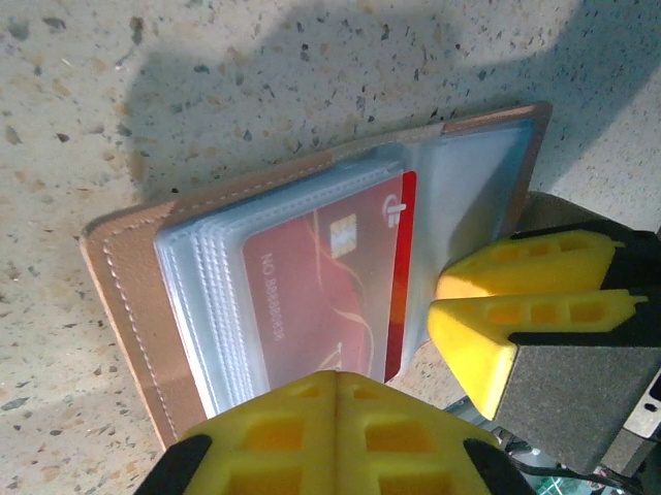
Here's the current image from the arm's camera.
How far sideways must you move the gripper to be aligned with the card holder at pixel (471, 164), in mm? 46 millimetres right
How much left-right adjustment before the fingers are lined up with the red credit card, in mm? 4 millimetres left
Report the distance the red credit card lies ahead of the fingertips along the gripper's heading. In mm, please. 22 millimetres
how far do the fingers have to go forward to get to the card holder at pixel (471, 164)
In mm, please. 70 millimetres
Up or down from the gripper's aim in the wrist cam: how far to the red credit card, in mm? 21 millimetres up
